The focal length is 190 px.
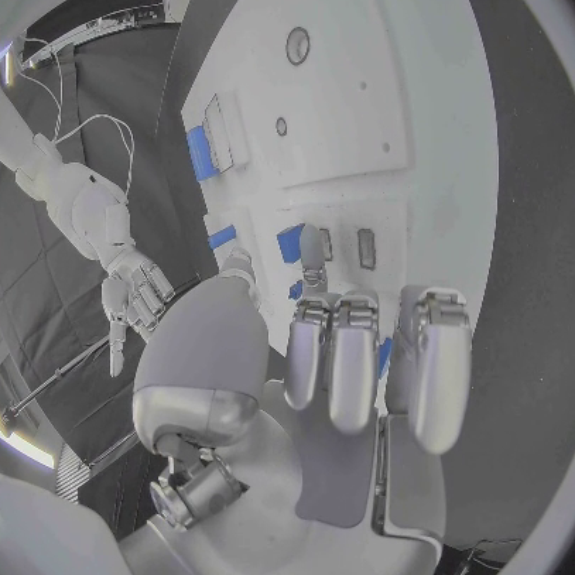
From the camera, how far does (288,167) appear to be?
14.2 cm

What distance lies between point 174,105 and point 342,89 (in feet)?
1.310

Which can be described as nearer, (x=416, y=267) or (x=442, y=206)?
(x=442, y=206)

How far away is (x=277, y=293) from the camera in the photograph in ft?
0.836

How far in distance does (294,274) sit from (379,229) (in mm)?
113

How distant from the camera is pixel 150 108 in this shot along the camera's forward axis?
0.665 m

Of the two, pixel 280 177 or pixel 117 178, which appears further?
pixel 117 178

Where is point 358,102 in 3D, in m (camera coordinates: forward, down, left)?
(0.084, -0.081, -0.041)

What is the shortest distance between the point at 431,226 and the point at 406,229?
0.051 ft

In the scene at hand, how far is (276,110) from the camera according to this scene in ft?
0.412

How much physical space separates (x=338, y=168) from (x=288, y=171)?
0.047 m

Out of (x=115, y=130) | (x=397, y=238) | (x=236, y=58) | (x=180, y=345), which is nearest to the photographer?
(x=180, y=345)

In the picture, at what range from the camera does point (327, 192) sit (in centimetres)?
13.6

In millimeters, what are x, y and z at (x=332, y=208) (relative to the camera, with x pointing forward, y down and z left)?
(129, -44, -32)

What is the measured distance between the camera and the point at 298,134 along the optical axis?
0.122m

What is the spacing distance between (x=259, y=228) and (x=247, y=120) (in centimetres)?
9.8

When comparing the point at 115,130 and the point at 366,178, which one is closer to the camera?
the point at 366,178

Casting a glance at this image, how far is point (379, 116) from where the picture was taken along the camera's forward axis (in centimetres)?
8.0

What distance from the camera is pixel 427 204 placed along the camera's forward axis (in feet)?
0.287

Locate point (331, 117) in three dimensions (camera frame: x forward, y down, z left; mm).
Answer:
(99, -83, -28)

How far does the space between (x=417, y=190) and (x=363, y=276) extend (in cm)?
6.0

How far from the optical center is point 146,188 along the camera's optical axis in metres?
0.766

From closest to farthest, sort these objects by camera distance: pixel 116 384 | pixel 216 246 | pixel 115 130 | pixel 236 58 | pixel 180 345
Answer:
pixel 180 345
pixel 236 58
pixel 216 246
pixel 115 130
pixel 116 384
